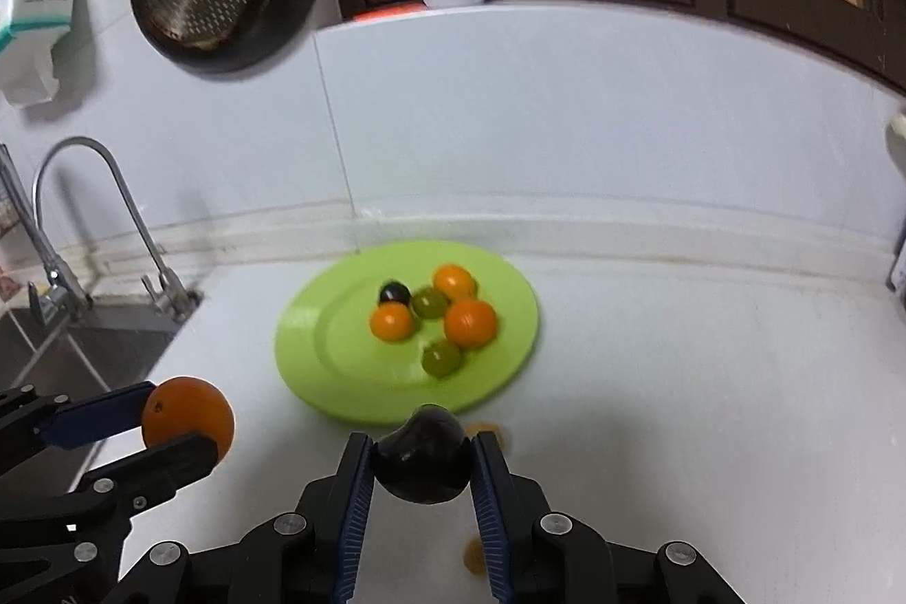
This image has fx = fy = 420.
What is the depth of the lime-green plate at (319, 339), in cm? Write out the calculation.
Physical span ≈ 21.9 cm
Edges: (274, 356), (540, 305)
Span in pixels = √((540 - 274)² + (356 - 305)²) = 271 px
Depth = focal length · physical span / span in pixels = 420 · 21.9 / 271 = 33.9 cm
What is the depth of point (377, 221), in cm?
42.8
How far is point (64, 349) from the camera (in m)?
0.475
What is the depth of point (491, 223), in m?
0.405
